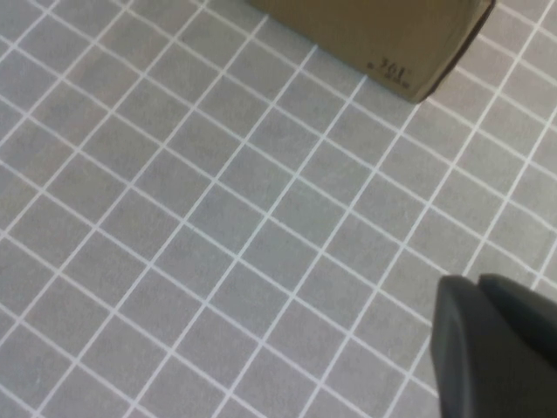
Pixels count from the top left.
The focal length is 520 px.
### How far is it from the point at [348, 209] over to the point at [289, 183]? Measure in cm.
approx 5 cm

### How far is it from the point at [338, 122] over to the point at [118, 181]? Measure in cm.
approx 18 cm

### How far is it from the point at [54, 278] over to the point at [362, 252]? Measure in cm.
approx 22 cm

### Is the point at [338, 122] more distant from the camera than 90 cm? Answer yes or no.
no

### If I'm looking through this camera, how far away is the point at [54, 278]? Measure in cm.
36 cm.

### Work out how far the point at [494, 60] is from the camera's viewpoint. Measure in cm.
45 cm from the camera.

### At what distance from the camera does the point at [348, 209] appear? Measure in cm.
Depth: 40 cm.

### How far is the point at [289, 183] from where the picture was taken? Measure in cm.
Maybe 40 cm.

